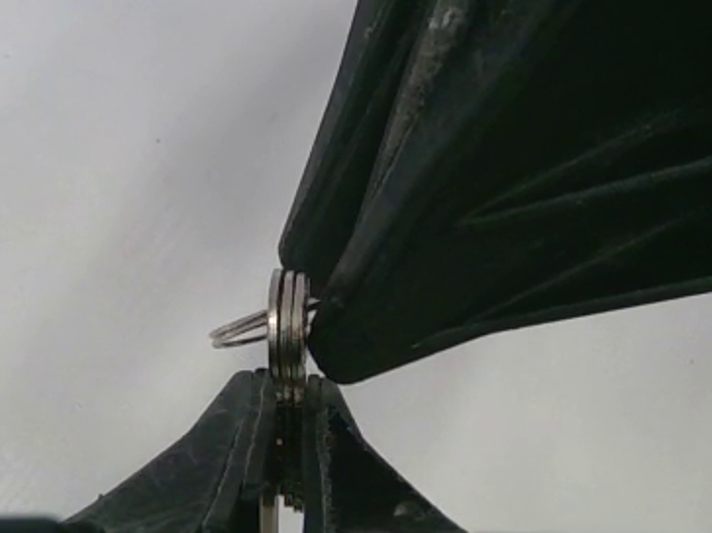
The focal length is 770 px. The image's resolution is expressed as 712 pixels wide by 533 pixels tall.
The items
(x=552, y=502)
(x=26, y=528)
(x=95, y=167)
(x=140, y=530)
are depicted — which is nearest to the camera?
(x=26, y=528)

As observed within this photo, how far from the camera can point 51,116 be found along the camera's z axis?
276mm

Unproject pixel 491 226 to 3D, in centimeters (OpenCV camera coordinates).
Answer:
(1.9, -0.6, 11.2)

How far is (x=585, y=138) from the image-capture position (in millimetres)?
107

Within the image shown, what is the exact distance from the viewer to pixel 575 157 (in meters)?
0.109

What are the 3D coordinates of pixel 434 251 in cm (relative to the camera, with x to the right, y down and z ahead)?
(1.1, -0.2, 11.3)

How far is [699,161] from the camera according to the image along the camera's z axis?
0.107 meters

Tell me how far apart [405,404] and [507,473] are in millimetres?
49

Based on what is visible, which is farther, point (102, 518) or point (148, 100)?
point (148, 100)

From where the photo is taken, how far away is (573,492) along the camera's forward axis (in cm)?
30.5

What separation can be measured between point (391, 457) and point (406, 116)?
19.3 centimetres

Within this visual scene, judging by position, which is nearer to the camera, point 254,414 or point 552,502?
point 254,414

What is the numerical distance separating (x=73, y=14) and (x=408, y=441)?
209mm

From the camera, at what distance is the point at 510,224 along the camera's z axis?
0.368 ft

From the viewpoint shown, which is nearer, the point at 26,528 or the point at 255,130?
the point at 26,528

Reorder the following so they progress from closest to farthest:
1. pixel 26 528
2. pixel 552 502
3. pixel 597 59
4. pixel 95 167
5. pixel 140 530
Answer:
pixel 26 528 → pixel 140 530 → pixel 597 59 → pixel 95 167 → pixel 552 502

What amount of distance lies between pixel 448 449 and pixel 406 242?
195mm

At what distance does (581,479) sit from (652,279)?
213mm

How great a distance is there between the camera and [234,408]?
11.8 cm

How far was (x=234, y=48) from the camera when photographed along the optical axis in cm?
32.2

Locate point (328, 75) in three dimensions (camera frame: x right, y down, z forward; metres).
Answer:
(-0.012, -0.083, 0.337)

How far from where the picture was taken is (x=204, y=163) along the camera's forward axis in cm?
29.4
